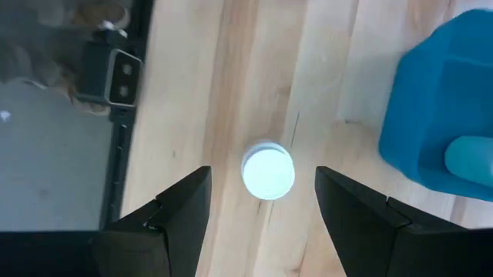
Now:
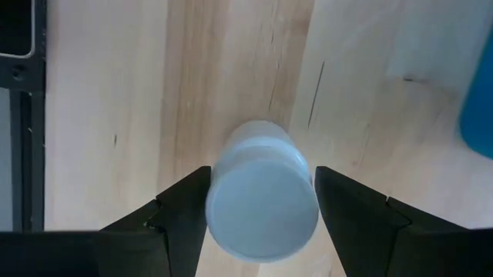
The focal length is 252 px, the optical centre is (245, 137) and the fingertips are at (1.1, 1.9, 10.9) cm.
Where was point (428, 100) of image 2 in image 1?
[360, 134]
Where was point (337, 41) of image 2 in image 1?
[306, 100]
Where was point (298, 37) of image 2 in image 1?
[284, 97]
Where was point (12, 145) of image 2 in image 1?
[109, 157]
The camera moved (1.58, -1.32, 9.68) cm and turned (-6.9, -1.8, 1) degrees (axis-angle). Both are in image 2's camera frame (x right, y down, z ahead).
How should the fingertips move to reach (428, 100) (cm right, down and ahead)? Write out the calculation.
Match in image 1: (360, 134)
Lens distortion: small
With the camera's turn undone = (360, 134) rotated by (6.9, 1.8, -1) degrees = (371, 101)
Shift in x = 371 - 428 = -57 px
Pixels from centre = 371 - 245 = 126 px
Depth = (focal length * move right - pixels from centre * move ahead) / shift = (252 * 1.58 - 126 * 9.68) / (-57) = (398.16 - 1219.68) / (-57) = -821.52 / (-57) = 14.4 cm
Right of the camera = (x - centre x) * depth / focal length = (428 - 245) * 14.4 / 252 = 10.5 cm
Down from the camera = (y - centre y) * depth / focal length = (100 - 137) * 14.4 / 252 = -2.1 cm
Offset = (right, down, depth) - fingertips = (10.5, -2.1, 14.4) - (1.1, 1.9, 10.9) = (9.4, -4.0, 3.5) cm
Between the fingers? no
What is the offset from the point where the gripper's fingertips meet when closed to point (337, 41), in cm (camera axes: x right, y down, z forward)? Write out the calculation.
Match in image 1: (306, 100)
Lens distortion: small
With the camera's turn undone = (306, 100) rotated by (6.9, 1.8, -1) degrees = (315, 67)
Shift in y = 67 - 41 = 26 px
Pixels from centre = 67 - 137 = -70 px
Depth = (focal length * move down - pixels from centre * move ahead) / shift = (252 * (-1.32) - (-70) * 9.68) / 26 = (-332.64 - (-677.6)) / 26 = 344.96 / 26 = 13.3 cm
Right of the camera = (x - centre x) * depth / focal length = (337 - 245) * 13.3 / 252 = 4.9 cm
Down from the camera = (y - centre y) * depth / focal length = (41 - 137) * 13.3 / 252 = -5.1 cm
Offset = (right, down, depth) - fingertips = (4.9, -5.1, 13.3) - (1.1, 1.9, 10.9) = (3.8, -7.0, 2.4) cm
Between the fingers? no
